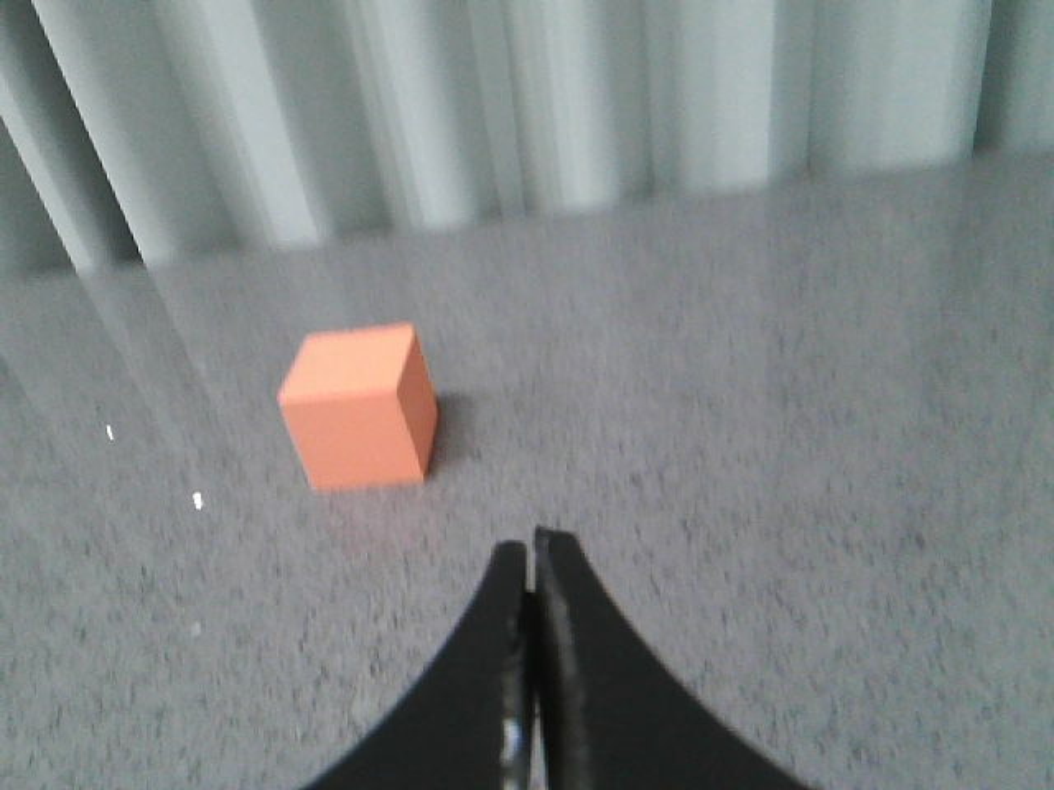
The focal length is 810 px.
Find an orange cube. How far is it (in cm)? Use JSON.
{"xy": [356, 395], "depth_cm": 39.5}
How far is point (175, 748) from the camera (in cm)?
31.5
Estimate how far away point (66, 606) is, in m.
0.386
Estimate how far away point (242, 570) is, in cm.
39.0
